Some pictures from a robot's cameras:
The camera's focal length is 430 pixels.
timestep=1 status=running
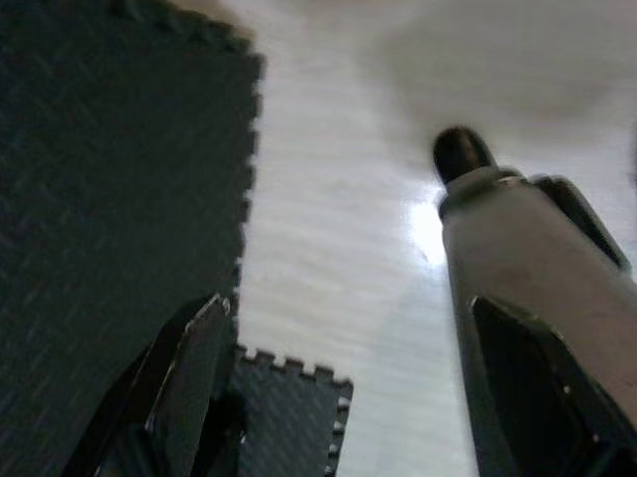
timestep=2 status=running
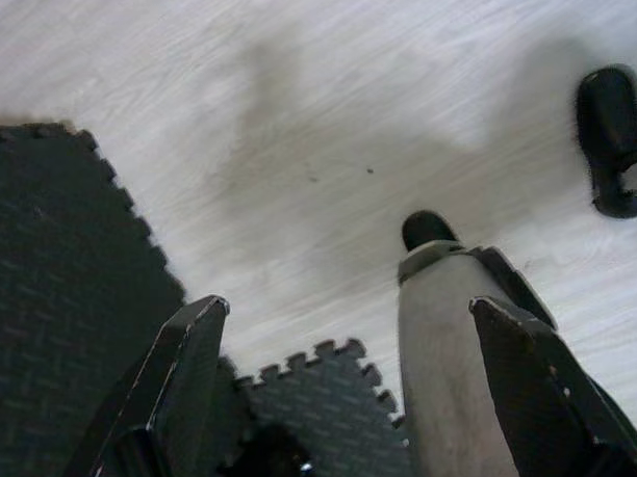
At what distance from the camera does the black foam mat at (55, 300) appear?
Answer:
From the viewpoint of this photo, the black foam mat at (55, 300) is 48.3cm away.
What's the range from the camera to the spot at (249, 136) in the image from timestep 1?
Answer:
Looking through the camera, the spot at (249, 136) in the image from timestep 1 is about 58.0cm away.
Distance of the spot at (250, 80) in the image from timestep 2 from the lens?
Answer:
From where the picture was taken, the spot at (250, 80) in the image from timestep 2 is about 59.4cm away.
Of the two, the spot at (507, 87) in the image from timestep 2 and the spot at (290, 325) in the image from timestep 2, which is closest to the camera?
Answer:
From the camera's viewpoint, the closer of the spot at (507, 87) in the image from timestep 2 and the spot at (290, 325) in the image from timestep 2 is the spot at (507, 87) in the image from timestep 2.
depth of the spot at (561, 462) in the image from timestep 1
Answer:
The depth of the spot at (561, 462) in the image from timestep 1 is 7.2cm.
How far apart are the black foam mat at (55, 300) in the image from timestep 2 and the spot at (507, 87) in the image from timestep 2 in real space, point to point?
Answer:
The spot at (507, 87) in the image from timestep 2 lies at a distance from the black foam mat at (55, 300) in the image from timestep 2 of about 61.4cm.
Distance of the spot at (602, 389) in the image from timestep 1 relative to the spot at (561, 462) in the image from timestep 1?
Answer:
Going straight from the spot at (561, 462) in the image from timestep 1 to the spot at (602, 389) in the image from timestep 1 covers 1.5cm.
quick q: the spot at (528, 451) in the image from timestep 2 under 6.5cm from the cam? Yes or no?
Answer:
no
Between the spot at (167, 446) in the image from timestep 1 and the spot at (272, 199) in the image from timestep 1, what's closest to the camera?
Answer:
Comparing the spot at (167, 446) in the image from timestep 1 with the spot at (272, 199) in the image from timestep 1, the nearer to the camera is the spot at (167, 446) in the image from timestep 1.
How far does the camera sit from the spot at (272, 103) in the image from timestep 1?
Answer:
Along the camera's viewing axis, the spot at (272, 103) in the image from timestep 1 is 58.1cm out.
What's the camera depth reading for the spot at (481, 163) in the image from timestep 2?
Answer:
From where the picture was taken, the spot at (481, 163) in the image from timestep 2 is about 57.9cm away.
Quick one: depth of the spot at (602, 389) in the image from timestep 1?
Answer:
The spot at (602, 389) in the image from timestep 1 lies at roughly 7.5cm from the camera.
